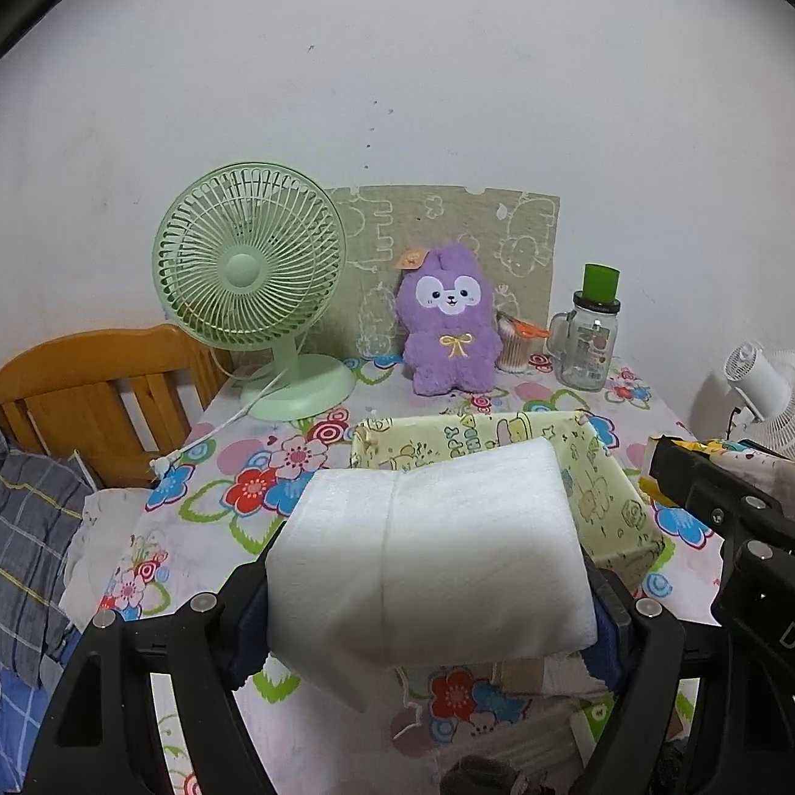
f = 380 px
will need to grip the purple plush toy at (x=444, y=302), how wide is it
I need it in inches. It measures about 4.8 inches.
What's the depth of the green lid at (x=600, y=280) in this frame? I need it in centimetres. The green lid at (x=600, y=280) sits about 45.3 centimetres away.
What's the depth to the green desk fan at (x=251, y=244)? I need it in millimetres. Looks like 311 millimetres.
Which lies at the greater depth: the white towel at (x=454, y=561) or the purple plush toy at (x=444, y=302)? The purple plush toy is deeper.
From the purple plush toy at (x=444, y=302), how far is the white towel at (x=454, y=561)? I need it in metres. About 0.459 metres apart.
